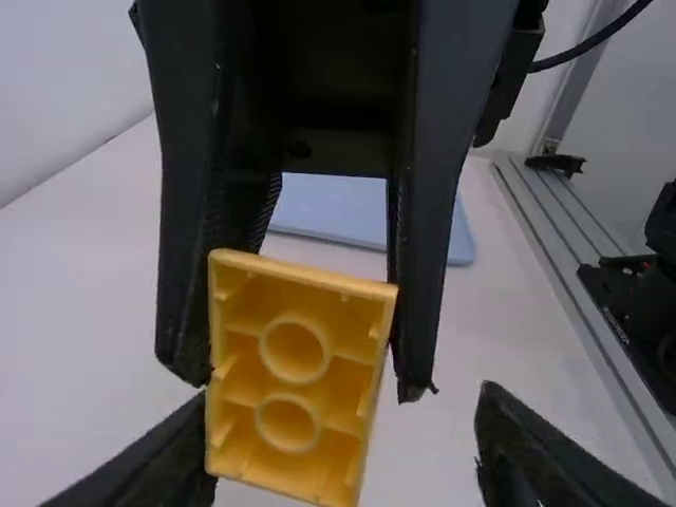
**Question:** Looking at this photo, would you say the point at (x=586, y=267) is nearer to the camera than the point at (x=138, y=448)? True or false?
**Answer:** false

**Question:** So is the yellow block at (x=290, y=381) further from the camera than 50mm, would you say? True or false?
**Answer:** true

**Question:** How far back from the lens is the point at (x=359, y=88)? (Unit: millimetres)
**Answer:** around 108mm

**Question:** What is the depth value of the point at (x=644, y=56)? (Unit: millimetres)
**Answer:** around 750mm

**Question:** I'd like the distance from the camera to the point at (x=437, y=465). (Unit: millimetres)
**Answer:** around 308mm

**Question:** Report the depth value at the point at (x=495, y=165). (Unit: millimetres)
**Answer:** around 839mm

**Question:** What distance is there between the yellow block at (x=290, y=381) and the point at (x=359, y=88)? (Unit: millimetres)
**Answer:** around 77mm

